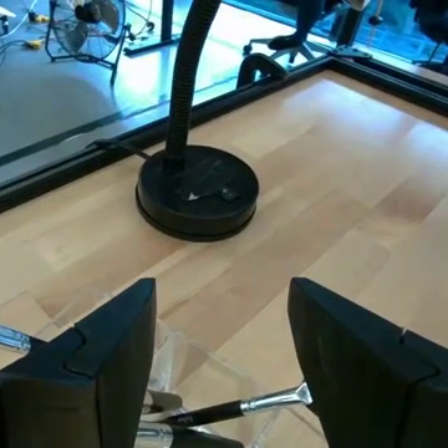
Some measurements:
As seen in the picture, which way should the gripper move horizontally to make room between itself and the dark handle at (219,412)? left
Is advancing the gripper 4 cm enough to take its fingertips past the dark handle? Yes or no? no
